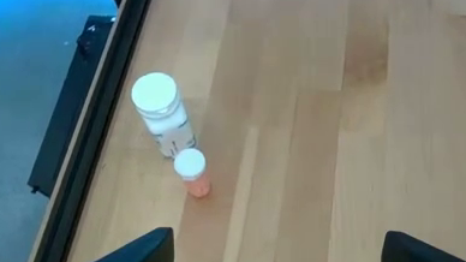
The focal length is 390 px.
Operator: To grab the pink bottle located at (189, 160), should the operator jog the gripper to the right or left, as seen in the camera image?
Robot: left
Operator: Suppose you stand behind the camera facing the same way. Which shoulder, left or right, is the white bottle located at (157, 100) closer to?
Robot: left
